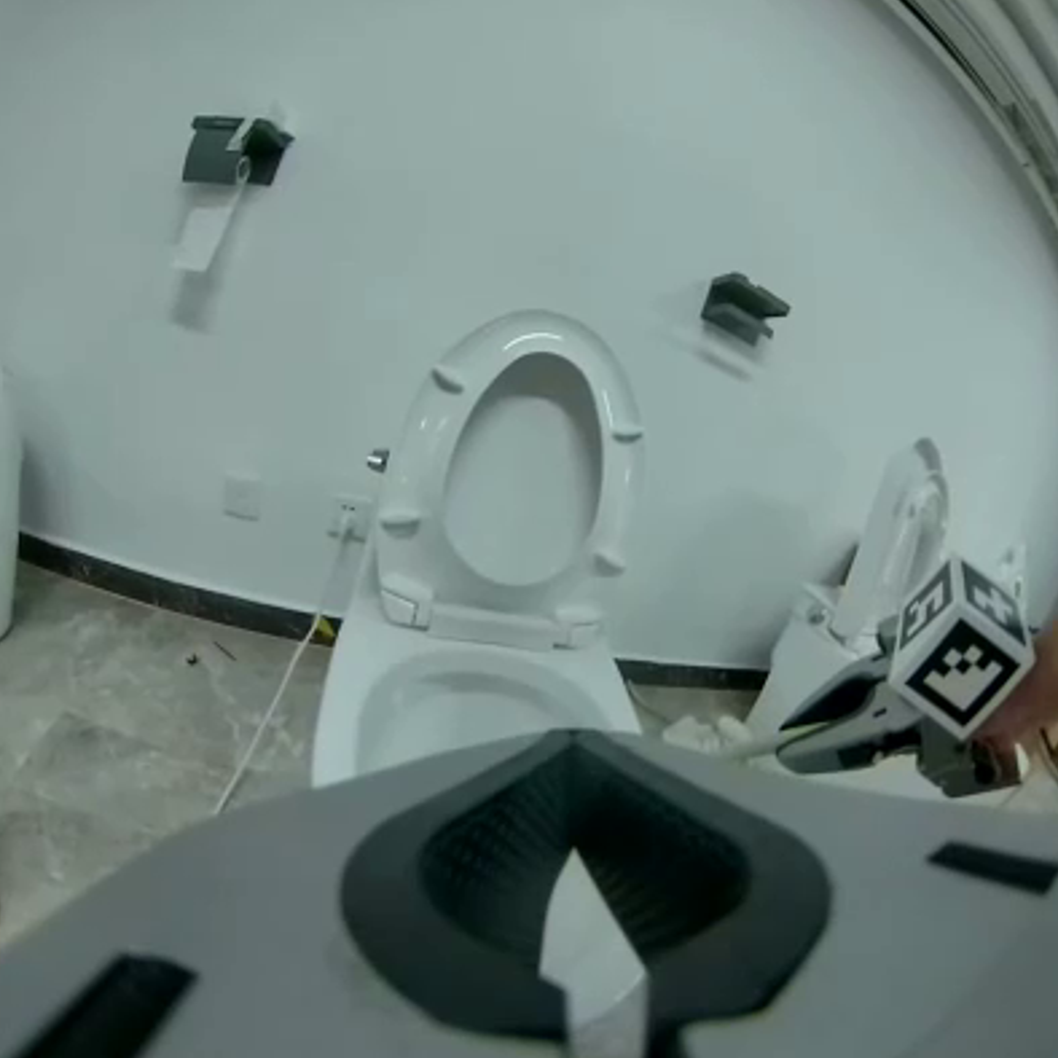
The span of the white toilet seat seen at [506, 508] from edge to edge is 33.3 centimeters.
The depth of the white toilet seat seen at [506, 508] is 57.4 centimeters.
